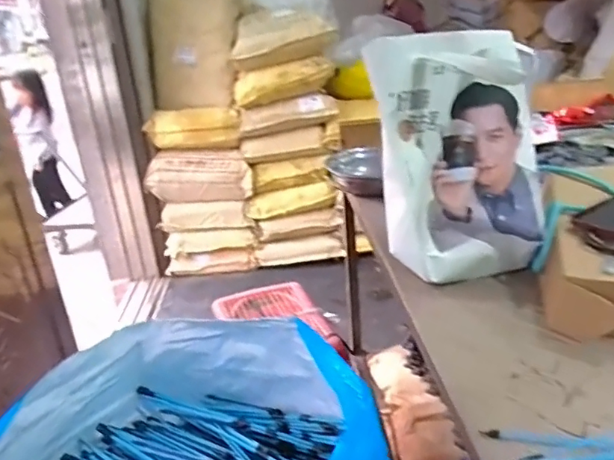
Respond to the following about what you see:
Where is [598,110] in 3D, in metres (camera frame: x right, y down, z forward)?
(0.746, -0.307, 1.342)

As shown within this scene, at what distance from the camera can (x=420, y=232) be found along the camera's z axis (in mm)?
726

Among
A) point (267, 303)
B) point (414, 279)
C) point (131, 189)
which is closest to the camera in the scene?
point (414, 279)

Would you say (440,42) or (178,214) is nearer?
(440,42)

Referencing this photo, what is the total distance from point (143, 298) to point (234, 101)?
997mm

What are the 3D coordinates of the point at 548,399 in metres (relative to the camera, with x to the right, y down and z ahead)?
(0.253, 0.177, 0.549)

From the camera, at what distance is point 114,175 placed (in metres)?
2.279

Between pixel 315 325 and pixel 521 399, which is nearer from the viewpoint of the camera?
pixel 521 399

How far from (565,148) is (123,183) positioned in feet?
5.917

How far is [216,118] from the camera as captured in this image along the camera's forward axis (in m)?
2.323

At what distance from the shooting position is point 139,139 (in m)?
2.261

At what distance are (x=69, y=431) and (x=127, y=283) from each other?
198.9cm

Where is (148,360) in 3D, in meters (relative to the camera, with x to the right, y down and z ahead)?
(-0.210, 0.172, 0.693)

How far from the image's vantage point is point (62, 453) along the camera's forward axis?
25.22 inches

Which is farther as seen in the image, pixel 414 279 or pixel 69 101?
pixel 69 101

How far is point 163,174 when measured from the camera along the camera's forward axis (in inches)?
93.60

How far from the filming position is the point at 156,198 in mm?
2392

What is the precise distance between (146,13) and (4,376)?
5.567ft

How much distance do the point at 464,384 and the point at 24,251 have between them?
4.065 feet

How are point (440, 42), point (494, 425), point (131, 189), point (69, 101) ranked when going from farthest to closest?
point (131, 189)
point (69, 101)
point (440, 42)
point (494, 425)

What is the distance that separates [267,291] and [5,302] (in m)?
0.644

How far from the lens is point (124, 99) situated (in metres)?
2.168

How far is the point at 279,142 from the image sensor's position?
2.367 m
